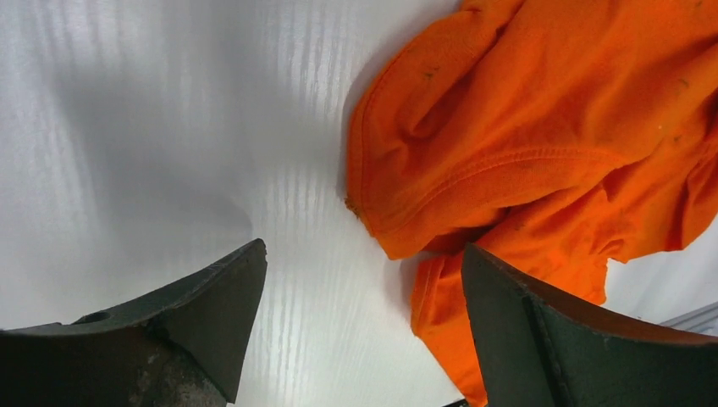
What's the spacing between the jaw tips and the orange t-shirt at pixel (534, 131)?
0.096 metres

